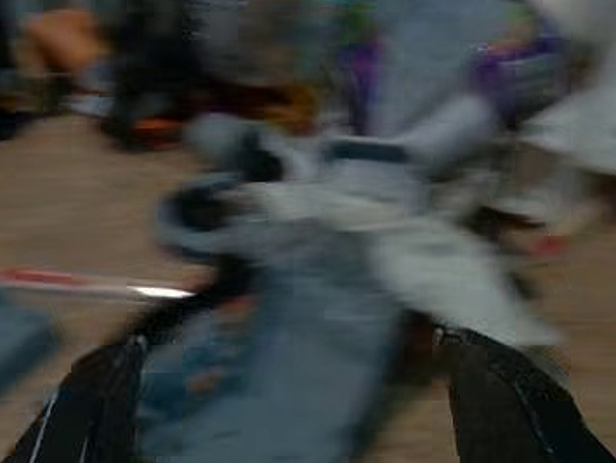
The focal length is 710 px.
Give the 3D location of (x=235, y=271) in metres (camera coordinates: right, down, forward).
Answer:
(-0.026, 0.014, 0.245)

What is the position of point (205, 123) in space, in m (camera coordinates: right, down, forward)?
(-0.052, -0.054, 0.349)

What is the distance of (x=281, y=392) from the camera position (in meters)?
0.205

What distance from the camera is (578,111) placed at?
0.305 meters

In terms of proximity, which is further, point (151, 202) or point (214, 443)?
point (151, 202)

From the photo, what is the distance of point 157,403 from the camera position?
202 mm

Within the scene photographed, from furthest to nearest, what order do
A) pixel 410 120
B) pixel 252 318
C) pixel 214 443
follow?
pixel 410 120, pixel 252 318, pixel 214 443

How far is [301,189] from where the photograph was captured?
0.240 metres

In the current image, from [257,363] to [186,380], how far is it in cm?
2.3

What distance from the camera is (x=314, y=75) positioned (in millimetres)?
345

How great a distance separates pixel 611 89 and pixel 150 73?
222mm

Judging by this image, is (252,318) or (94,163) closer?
(252,318)

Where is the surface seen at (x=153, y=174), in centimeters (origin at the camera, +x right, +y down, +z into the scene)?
(-8.3, -3.1, 36.9)

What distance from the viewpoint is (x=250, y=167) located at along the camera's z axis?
33.8cm

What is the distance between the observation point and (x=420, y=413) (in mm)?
203

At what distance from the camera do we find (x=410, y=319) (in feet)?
0.728

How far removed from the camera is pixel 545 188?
0.284 metres

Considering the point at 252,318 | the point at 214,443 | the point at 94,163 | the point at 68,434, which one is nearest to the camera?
the point at 68,434

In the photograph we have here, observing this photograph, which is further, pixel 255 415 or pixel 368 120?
pixel 368 120

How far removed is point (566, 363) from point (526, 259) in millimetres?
55

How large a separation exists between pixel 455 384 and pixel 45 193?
30.6 cm

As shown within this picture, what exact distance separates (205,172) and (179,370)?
16.0 cm

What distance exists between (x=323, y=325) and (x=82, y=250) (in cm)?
13.7
